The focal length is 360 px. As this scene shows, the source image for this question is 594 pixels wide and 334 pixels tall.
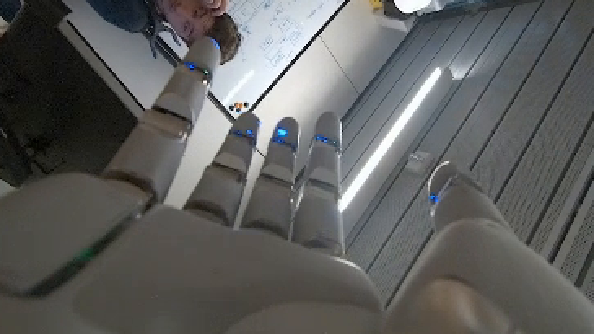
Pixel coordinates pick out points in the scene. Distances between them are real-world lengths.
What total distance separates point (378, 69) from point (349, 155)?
0.830 m

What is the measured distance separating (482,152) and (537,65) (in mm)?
575

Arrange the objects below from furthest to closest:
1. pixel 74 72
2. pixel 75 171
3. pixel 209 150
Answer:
pixel 209 150
pixel 75 171
pixel 74 72

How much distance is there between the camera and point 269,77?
7.019 ft

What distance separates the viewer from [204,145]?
234.4 centimetres

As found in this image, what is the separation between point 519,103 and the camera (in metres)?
1.720

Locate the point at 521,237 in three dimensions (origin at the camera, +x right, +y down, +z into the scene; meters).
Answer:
(0.877, 0.251, 1.335)

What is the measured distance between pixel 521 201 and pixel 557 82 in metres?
0.665

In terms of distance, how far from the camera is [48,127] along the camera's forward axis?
0.857 metres

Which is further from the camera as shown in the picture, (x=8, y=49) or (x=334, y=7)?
(x=334, y=7)

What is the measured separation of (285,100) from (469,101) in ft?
3.913

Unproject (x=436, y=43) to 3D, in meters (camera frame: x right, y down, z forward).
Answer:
(1.050, -0.854, 2.550)

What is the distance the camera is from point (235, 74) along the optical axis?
80.70 inches

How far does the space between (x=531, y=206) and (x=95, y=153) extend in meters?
1.501

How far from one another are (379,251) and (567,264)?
0.779 m

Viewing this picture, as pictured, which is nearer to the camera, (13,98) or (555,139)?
(13,98)

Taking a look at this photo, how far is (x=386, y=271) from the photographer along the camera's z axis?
5.444 feet

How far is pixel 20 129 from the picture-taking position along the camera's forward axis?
2.919ft

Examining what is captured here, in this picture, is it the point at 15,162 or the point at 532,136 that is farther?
the point at 532,136

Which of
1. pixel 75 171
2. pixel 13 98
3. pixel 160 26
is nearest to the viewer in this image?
pixel 13 98

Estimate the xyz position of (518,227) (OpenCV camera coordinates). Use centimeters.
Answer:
(88.4, 22.1, 136.5)

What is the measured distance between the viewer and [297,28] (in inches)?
84.90

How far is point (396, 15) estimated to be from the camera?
2590 mm
